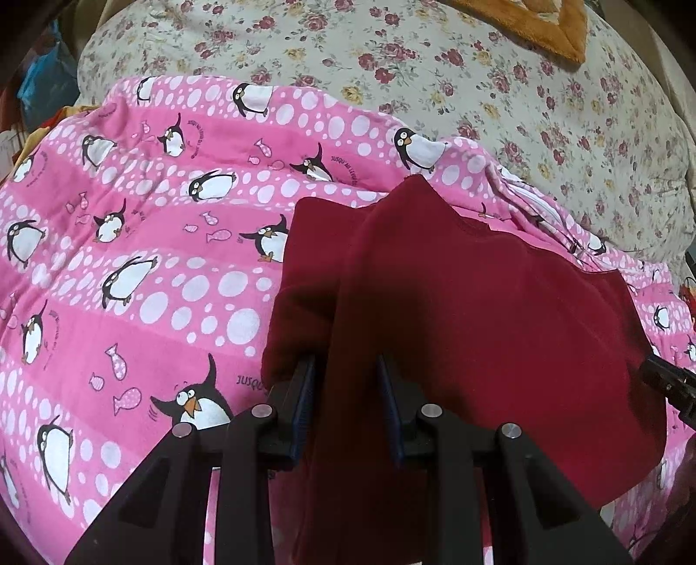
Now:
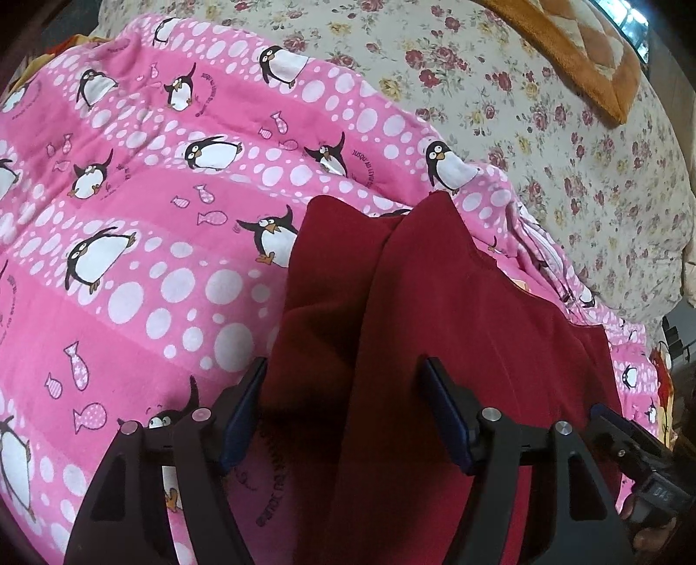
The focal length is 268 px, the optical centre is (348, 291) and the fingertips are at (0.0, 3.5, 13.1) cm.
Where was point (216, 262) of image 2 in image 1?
[225, 267]
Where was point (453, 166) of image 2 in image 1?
[422, 146]
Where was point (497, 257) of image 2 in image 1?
[490, 222]
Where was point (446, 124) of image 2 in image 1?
[410, 112]
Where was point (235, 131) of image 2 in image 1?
[228, 164]
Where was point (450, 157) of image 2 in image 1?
[416, 140]
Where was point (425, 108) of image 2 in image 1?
[386, 102]
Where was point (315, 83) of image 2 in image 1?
[285, 107]
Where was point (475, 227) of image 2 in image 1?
[460, 198]
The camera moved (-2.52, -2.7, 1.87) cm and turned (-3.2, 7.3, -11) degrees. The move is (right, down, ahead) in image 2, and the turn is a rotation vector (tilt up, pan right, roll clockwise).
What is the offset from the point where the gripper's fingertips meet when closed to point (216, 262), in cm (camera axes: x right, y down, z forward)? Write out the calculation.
In image 1: (225, 267)
Lens distortion: small
Corrected for the turn = (225, 267) rotated by (3.2, -7.3, 11) degrees = (189, 221)
Shift in y = 221 - 262 = -41 px
Pixels from centre = 221 - 291 = -70 px
Depth = (focal length * move down - pixels from centre * move ahead) / shift = (268 * (-2.7) - (-70) * 1.87) / (-41) = (-723.6 - (-130.9)) / (-41) = -592.7 / (-41) = 14.5 cm
Right of the camera ≈ -7.8 cm
Down from the camera ≈ -1.7 cm
Offset = (right, down, depth) - fingertips = (-7.8, -1.7, 14.5) - (0.0, 3.5, 13.1) = (-7.8, -5.2, 1.4) cm
Would closing now pinch that exact spot? no
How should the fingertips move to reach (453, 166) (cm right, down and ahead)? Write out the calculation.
In image 1: (422, 146)
Lens distortion: noticeable, but triangulation still works here
Corrected for the turn = (422, 146) rotated by (3.2, -7.3, 11) degrees = (416, 145)
Shift in x = 416 - 453 = -37 px
Pixels from centre = 416 - 348 = 68 px
Depth = (focal length * move right - pixels from centre * move ahead) / shift = (268 * (-2.52) - 68 * 1.87) / (-37) = (-675.36 - 127.16) / (-37) = -802.52 / (-37) = 21.7 cm
Right of the camera ≈ 9.9 cm
Down from the camera ≈ -11.7 cm
Offset = (right, down, depth) - fingertips = (9.9, -11.7, 21.7) - (0.0, 3.5, 13.1) = (9.9, -15.2, 8.6) cm
Would closing now pinch that exact spot? no
